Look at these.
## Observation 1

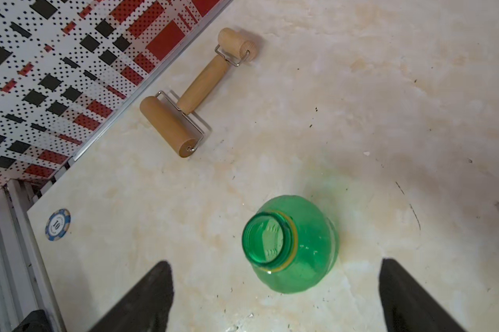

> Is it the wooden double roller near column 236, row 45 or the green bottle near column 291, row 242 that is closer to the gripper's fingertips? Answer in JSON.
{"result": "green bottle"}
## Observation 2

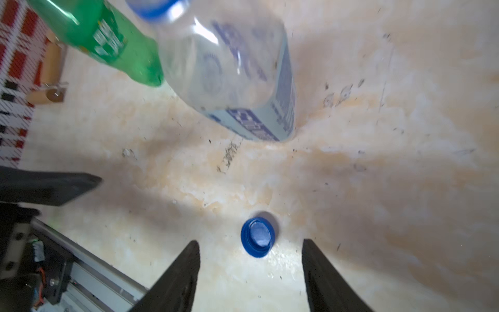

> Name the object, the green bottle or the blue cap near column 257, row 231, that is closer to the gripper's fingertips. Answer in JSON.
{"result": "blue cap"}
